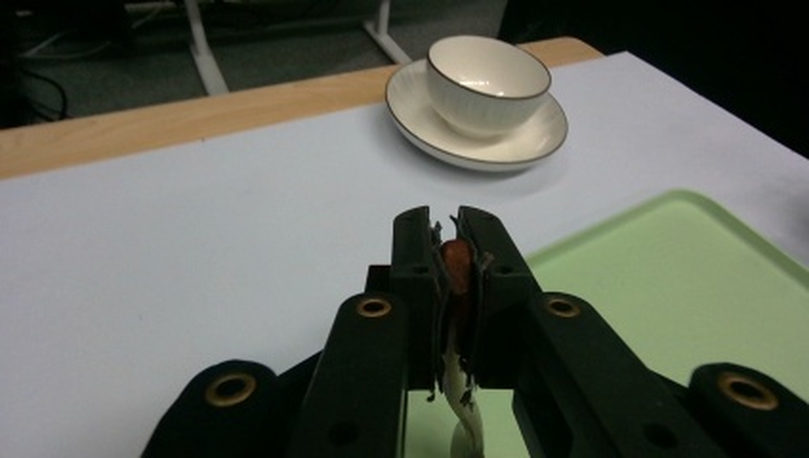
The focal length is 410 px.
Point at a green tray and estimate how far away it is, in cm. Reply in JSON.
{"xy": [697, 291], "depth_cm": 32.4}
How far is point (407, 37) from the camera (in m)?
1.879
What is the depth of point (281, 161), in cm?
36.2
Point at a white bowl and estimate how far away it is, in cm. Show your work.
Position in the image: (487, 79)
Endpoints: (428, 86), (548, 86)
Span in the image = 548 − 428 = 120 px
Actual span ≈ 11.1 cm
Distance = focal length × actual span ÷ span in the image = 410 × 11.1 ÷ 120 = 37.9 cm
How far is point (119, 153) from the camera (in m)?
0.368
